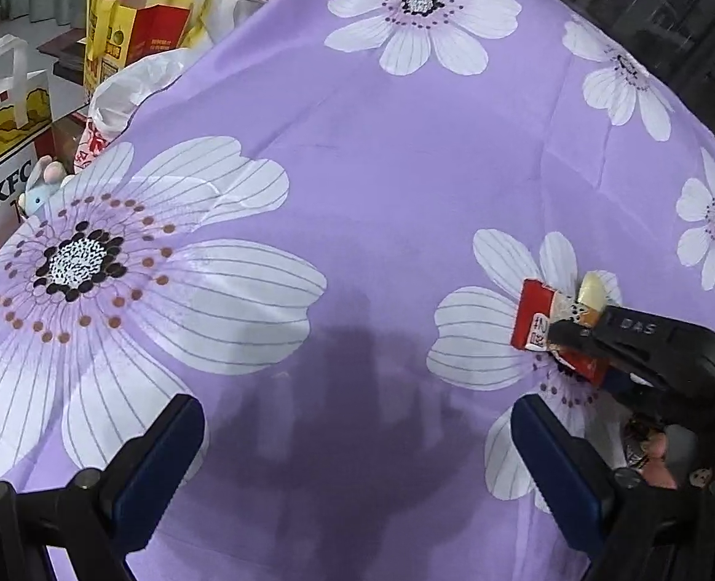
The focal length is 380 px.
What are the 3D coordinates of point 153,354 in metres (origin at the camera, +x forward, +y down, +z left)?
(0.152, 0.029, 0.093)

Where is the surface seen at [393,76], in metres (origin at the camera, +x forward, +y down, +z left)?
(0.382, -0.245, -0.041)

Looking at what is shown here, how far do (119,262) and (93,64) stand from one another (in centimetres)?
70.8

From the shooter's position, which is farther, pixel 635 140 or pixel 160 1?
pixel 160 1

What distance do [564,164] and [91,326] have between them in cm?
49.9

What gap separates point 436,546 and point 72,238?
0.248 meters

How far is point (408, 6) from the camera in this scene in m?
0.385

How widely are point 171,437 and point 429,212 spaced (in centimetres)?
23.9

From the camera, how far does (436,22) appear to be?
1.265 feet

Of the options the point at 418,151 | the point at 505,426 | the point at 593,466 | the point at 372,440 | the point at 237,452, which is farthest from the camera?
the point at 418,151

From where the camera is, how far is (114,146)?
21.2 centimetres

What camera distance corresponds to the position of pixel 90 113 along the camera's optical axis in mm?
360

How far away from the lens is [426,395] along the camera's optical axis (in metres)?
0.197

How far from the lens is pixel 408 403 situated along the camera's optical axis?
191mm

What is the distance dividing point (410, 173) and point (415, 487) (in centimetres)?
23.2

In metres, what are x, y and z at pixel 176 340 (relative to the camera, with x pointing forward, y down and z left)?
(0.160, 0.023, 0.084)

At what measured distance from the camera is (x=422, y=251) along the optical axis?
0.254 meters

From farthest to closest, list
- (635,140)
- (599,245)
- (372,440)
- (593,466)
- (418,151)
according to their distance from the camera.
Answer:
(635,140) → (599,245) → (418,151) → (372,440) → (593,466)

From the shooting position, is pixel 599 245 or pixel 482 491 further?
pixel 599 245

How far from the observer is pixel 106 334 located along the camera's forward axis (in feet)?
0.480

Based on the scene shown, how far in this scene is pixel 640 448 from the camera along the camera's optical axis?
0.212 metres

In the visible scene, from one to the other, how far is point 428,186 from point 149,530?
0.289 metres

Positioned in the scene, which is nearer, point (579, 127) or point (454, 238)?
point (454, 238)
